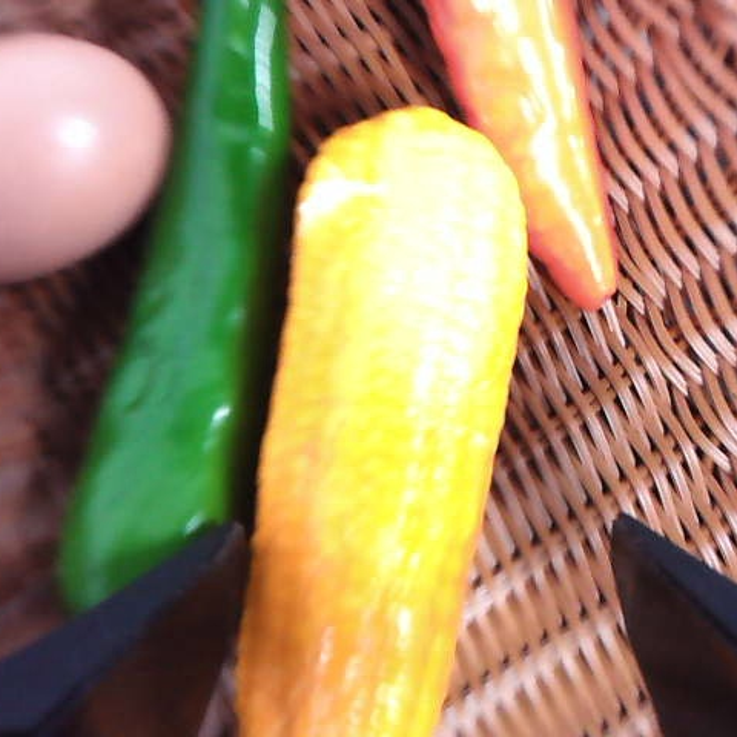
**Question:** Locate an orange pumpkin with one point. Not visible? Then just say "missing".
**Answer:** missing

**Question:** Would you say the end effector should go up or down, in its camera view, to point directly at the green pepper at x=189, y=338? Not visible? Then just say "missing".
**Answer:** up

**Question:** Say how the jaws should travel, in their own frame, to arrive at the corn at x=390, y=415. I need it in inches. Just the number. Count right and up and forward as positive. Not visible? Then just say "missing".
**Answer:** -0.3, 0.9, 0.1

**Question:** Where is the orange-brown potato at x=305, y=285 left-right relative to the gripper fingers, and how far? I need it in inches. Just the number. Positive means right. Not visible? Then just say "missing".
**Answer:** missing

